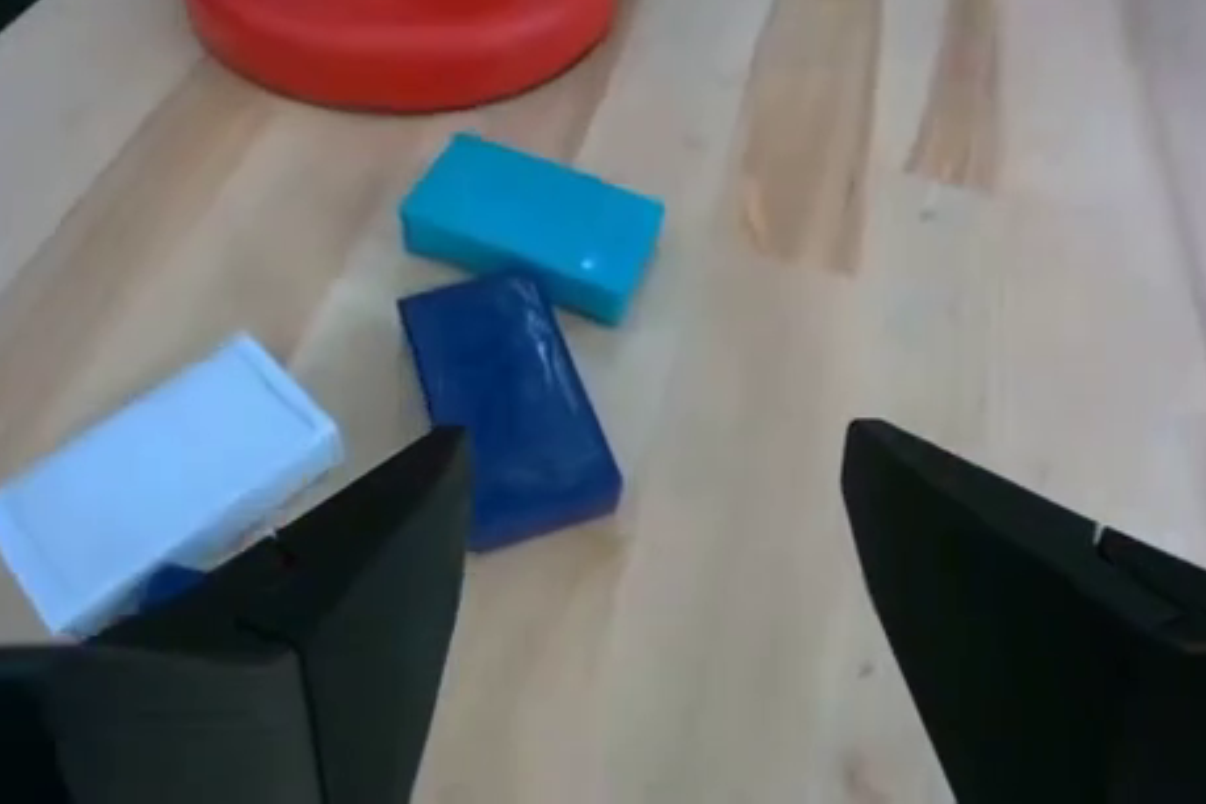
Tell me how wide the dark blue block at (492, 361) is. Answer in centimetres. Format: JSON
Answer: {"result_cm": 3.1}
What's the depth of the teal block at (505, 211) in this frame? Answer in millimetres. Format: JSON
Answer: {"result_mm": 222}
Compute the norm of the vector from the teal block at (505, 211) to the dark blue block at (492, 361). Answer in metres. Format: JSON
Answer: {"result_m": 0.047}
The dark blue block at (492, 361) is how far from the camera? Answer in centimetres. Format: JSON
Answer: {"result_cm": 19.3}
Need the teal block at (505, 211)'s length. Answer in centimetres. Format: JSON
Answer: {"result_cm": 6.4}
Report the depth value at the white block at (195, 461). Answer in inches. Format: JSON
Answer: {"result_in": 6.8}
